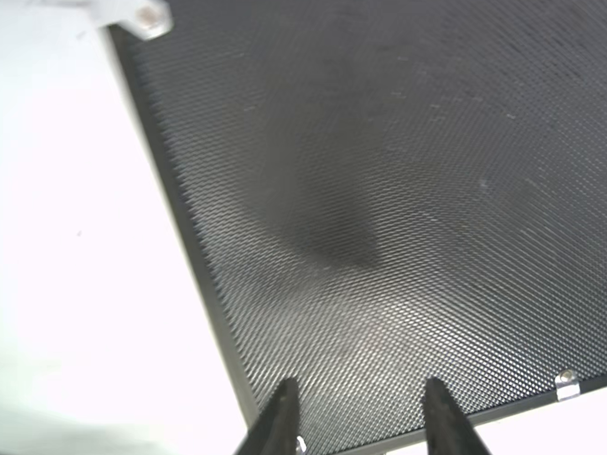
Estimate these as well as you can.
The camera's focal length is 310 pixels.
[request] From where the camera sits, does the surface at (65, 396) lie nearer than the surface at (568, 381)? Answer yes or no.
[reply] No
[request] Distance of the surface at (255, 123) from the lens? No need to be exact.
[reply] 0.14 m
[request] Is the camera closer to the surface at (509, 103) than to the surface at (277, 441)? Answer yes or no.
[reply] No
[request] Range to the surface at (345, 150)? No need to be exact.
[reply] 0.14 m
[request] What depth does the camera see the surface at (583, 54) at? No need to be exact.
[reply] 0.12 m
